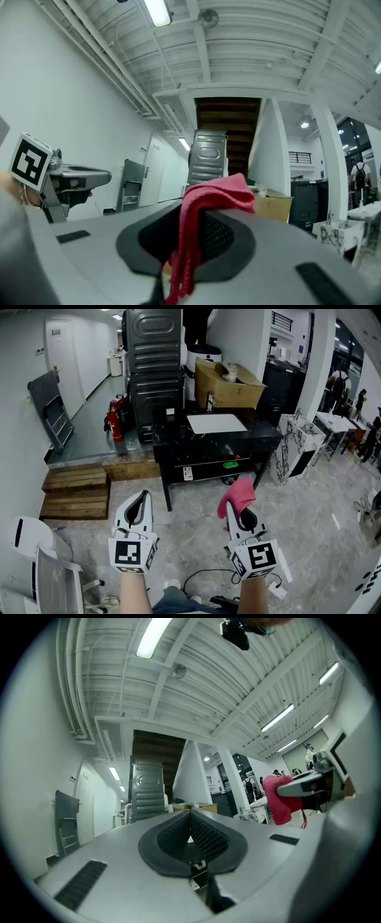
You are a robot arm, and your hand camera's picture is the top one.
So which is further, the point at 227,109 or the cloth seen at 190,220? The point at 227,109
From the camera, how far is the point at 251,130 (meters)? Roughly 2.127 meters
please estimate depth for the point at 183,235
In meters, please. Roughly 0.096 meters
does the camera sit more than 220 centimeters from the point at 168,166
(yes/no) Yes
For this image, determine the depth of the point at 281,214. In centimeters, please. Roughly 83.6 centimeters
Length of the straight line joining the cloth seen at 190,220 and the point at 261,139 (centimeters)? Roughly 241.5 centimeters
